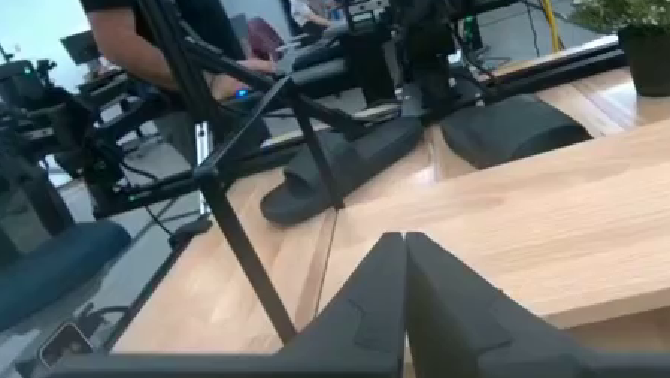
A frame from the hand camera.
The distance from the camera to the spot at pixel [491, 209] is thirty-seven centimetres.
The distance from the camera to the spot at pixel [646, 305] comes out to twenty-five centimetres.
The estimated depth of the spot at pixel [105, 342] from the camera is forty-eight centimetres.
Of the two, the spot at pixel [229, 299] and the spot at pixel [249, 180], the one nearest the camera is the spot at pixel [229, 299].
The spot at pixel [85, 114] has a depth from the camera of eighty-two centimetres.
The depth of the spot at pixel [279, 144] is eighty-six centimetres.
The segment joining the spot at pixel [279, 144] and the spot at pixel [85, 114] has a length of thirty-two centimetres.
